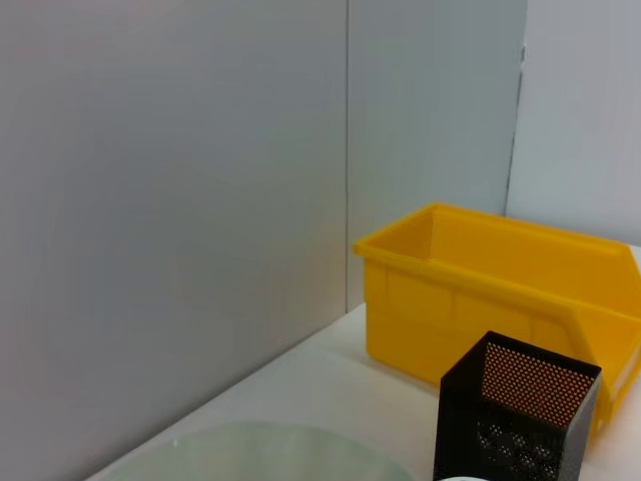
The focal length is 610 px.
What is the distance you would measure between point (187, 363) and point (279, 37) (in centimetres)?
27.2

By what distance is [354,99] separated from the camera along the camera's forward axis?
0.579 m

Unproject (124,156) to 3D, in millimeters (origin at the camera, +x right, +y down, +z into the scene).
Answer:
(-125, -58, 406)

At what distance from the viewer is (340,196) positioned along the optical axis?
597mm

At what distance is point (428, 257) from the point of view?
0.619 meters

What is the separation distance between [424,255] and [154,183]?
29.2 centimetres

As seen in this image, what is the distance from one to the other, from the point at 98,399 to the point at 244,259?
157 millimetres

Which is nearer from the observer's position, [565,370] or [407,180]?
[565,370]

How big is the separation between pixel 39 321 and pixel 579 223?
75.4cm

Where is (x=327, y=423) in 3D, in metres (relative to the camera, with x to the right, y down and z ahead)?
(0.011, 0.143, 0.485)

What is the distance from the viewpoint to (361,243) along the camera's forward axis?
0.520 meters

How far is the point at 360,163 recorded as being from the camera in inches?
24.02

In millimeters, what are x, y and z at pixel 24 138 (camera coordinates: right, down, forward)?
(-166, -60, 354)

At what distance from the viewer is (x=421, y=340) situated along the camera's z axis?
20.33 inches

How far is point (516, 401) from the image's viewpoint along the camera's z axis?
40.9cm

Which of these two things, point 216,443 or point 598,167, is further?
point 598,167

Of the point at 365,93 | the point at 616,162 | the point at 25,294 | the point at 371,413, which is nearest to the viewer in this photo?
the point at 25,294

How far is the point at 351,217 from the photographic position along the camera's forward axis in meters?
0.620

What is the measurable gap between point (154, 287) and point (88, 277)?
5.5cm

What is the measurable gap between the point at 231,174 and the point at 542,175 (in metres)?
0.582

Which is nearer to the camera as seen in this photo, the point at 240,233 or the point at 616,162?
the point at 240,233

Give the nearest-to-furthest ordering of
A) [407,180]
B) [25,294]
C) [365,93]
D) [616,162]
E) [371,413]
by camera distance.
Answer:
[25,294] → [371,413] → [365,93] → [407,180] → [616,162]

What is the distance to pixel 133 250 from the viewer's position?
429mm
